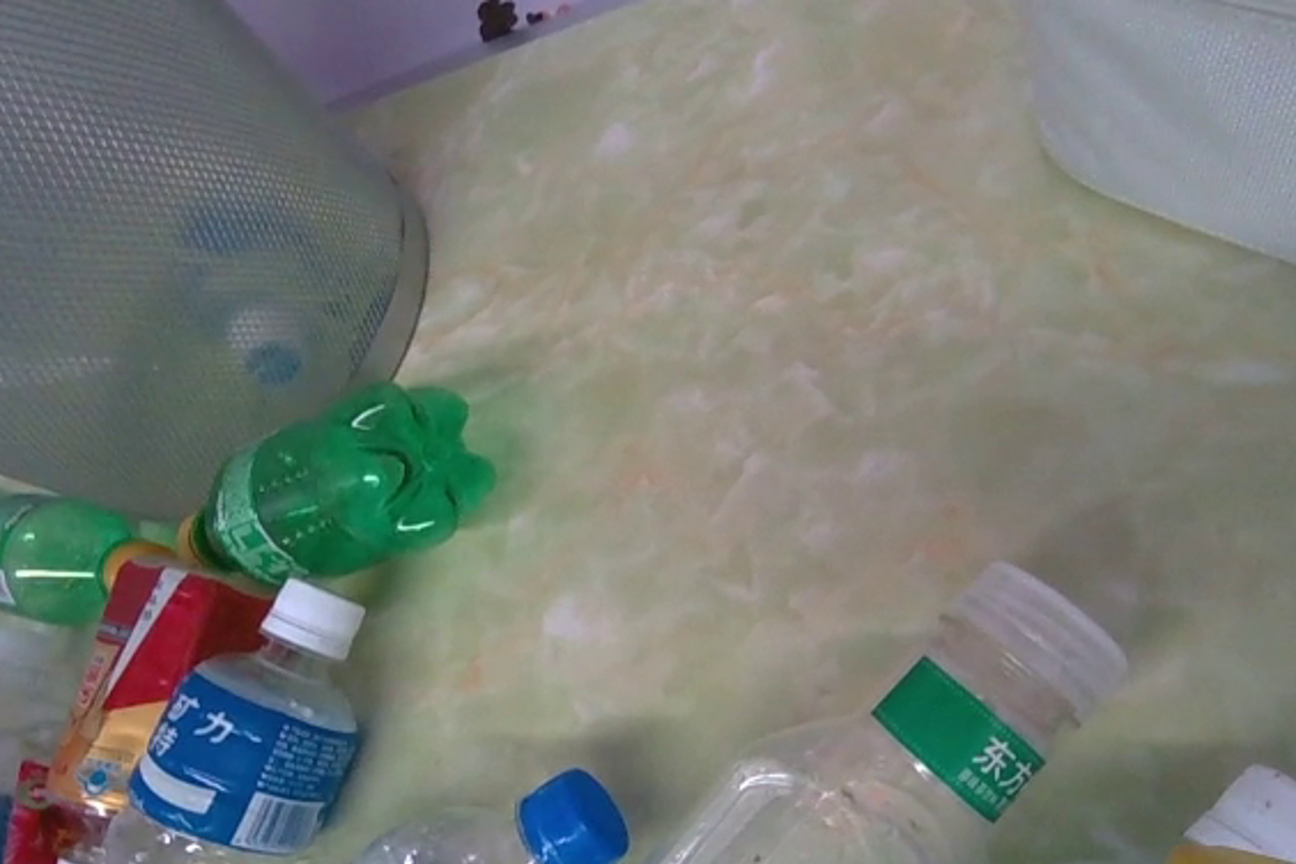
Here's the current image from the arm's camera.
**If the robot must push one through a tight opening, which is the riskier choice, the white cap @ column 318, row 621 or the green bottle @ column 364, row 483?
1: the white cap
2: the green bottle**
2

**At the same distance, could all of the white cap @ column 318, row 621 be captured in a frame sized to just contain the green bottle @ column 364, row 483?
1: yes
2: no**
1

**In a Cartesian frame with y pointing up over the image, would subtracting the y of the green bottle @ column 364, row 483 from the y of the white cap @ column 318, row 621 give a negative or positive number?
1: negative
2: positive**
1

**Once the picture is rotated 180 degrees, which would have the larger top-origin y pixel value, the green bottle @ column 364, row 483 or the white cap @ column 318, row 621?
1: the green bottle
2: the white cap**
1

